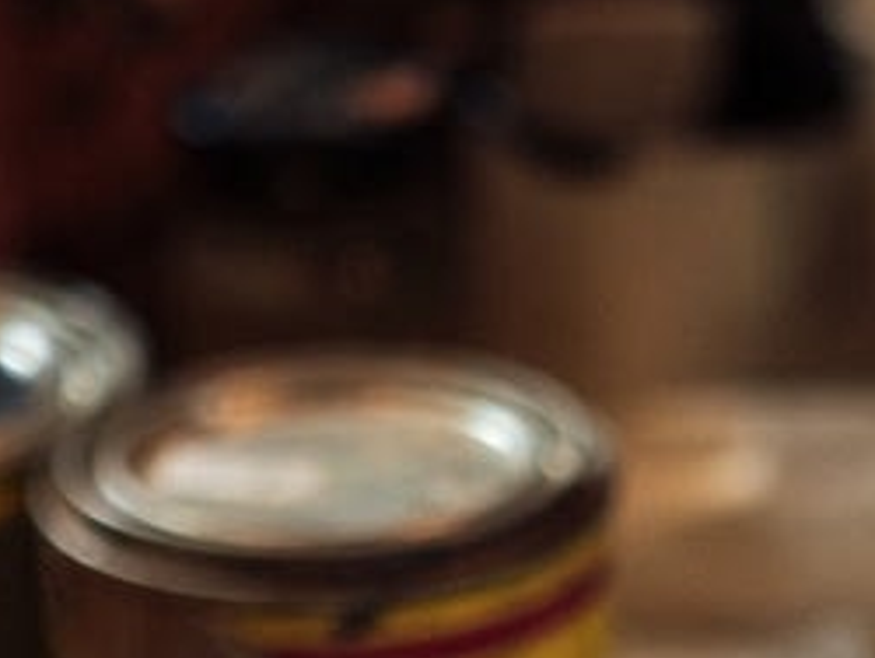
The longest visible dimension of the metal lid with paint residue at (x=334, y=463) is 2.8 inches.
The distance from the paint tin at (x=351, y=645) to the metal lid with paint residue at (x=334, y=463) is 1.8 inches.
